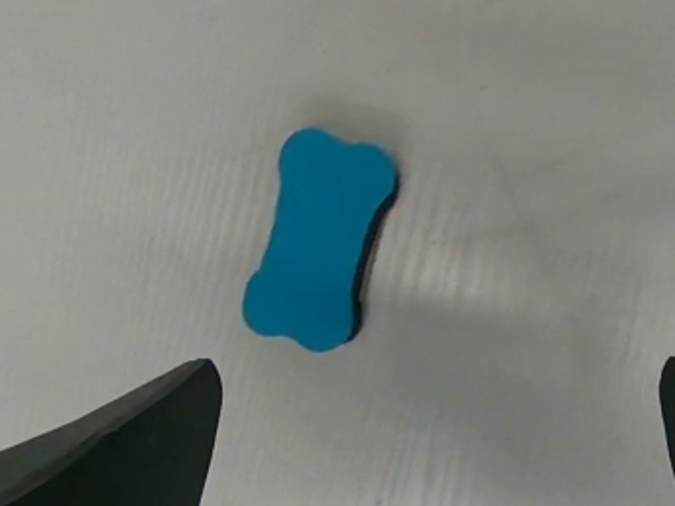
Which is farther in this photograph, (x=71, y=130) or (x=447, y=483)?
(x=71, y=130)

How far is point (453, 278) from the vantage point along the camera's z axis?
0.878ft

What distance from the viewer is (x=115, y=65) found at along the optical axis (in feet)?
0.987

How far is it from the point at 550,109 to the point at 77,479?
8.27 inches

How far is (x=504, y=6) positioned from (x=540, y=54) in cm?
2.1

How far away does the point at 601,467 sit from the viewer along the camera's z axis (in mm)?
253

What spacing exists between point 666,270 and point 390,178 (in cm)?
9.9

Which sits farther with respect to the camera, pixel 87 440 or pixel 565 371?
pixel 565 371

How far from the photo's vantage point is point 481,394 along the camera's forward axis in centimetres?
26.4

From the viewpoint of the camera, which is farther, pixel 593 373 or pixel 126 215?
pixel 126 215

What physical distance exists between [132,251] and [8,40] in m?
0.094

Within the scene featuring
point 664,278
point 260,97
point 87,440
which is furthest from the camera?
point 260,97

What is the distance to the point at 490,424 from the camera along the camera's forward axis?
262 millimetres

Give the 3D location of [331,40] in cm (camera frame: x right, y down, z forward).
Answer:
(-0.1, -7.6, 28.3)

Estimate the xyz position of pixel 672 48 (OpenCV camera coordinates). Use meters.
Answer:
(0.115, -0.071, 0.255)

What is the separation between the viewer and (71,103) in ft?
0.997

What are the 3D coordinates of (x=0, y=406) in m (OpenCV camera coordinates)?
(-0.126, 0.058, 0.305)

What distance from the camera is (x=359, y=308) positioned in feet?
0.889

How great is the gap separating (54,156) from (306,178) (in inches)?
4.06

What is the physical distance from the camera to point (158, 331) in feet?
0.958

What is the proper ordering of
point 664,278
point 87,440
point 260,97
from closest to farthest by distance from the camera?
point 87,440 < point 664,278 < point 260,97

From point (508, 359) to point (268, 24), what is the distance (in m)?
0.148

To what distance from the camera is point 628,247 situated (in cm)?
25.4
